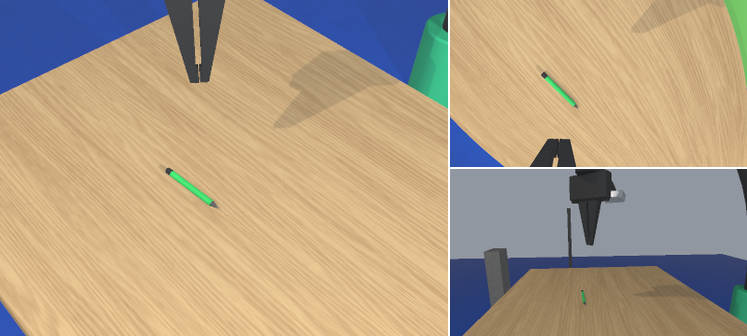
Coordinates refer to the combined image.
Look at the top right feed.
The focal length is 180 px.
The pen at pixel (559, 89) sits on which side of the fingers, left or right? left
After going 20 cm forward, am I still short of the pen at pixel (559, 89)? no
